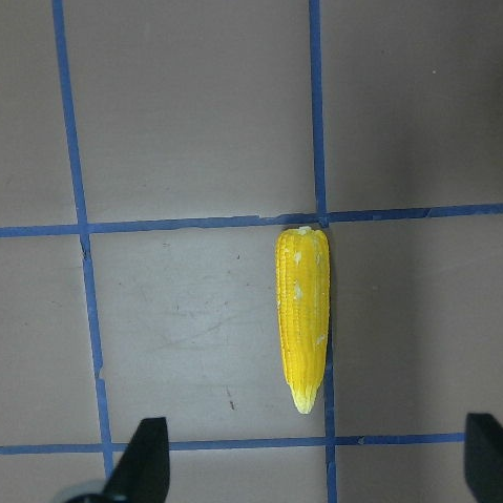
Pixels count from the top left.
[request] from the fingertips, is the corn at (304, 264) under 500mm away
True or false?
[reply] true
